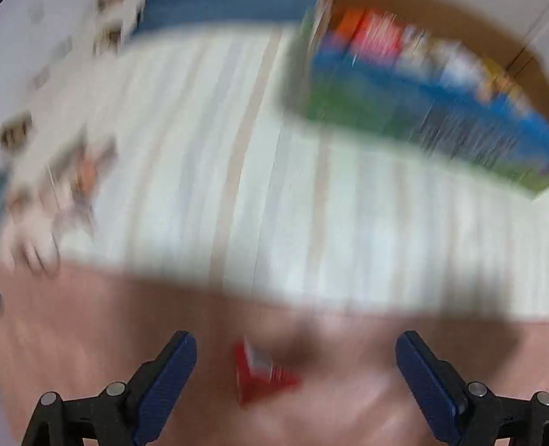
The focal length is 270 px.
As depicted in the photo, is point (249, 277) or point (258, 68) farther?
point (258, 68)

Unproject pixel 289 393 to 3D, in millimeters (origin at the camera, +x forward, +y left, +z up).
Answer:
(201, -11, -148)

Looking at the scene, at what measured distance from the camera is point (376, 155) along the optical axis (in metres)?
0.255

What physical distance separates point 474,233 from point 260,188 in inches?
9.07

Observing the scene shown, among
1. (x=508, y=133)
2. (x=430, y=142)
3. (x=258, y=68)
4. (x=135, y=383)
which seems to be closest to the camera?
(x=135, y=383)

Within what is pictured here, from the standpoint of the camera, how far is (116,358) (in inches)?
8.09

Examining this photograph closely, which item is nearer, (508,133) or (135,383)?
(135,383)

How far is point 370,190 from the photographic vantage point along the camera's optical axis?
0.244m

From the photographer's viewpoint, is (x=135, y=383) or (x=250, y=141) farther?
(x=250, y=141)

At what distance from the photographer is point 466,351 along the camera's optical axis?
200 mm

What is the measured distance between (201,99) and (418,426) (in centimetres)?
42.6

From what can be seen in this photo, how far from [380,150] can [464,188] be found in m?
0.108

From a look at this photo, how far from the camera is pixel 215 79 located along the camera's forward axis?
286 mm

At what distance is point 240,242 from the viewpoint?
0.237m

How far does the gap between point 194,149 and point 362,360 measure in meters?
0.263

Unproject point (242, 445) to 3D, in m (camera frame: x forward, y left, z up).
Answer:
(0.189, 0.036, -0.207)

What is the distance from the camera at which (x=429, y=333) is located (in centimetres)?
20.9

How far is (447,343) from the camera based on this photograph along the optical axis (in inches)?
8.04

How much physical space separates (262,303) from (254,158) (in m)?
0.137

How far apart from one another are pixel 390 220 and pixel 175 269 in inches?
7.98

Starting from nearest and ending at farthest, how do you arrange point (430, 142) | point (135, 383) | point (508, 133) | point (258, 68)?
point (135, 383)
point (508, 133)
point (430, 142)
point (258, 68)

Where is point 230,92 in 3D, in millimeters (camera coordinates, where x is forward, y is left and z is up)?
(283, 52, 150)

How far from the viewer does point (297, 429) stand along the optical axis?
0.194m
